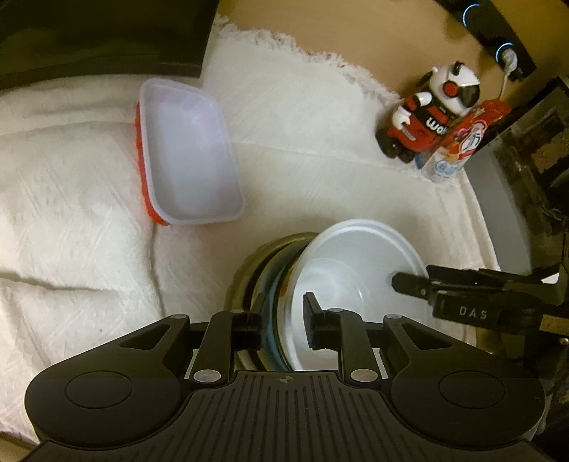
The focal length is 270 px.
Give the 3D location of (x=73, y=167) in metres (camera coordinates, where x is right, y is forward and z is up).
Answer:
(-0.231, 0.216, 0.072)

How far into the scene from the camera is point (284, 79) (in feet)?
1.190

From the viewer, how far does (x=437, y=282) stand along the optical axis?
0.629 ft

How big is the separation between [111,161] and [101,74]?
119 mm

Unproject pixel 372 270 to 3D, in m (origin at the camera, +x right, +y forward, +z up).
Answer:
(0.074, 0.220, -0.031)

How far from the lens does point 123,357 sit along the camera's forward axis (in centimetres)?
6.0

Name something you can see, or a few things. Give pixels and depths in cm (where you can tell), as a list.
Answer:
- rectangular white plastic container (188, 160): 30.0 cm
- white bowl (355, 263): 22.0 cm
- dark box (99, 32)

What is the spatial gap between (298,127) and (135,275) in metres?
0.312

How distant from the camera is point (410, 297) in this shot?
21.1 centimetres

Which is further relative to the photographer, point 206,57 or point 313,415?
point 206,57

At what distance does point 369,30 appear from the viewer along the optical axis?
13.20 inches

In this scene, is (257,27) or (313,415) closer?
(313,415)

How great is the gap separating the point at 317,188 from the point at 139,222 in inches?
9.63

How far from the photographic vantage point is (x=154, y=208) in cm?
21.4

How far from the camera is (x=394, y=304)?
220mm

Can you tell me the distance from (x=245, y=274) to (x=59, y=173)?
23.6 cm

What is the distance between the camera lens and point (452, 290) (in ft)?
0.575
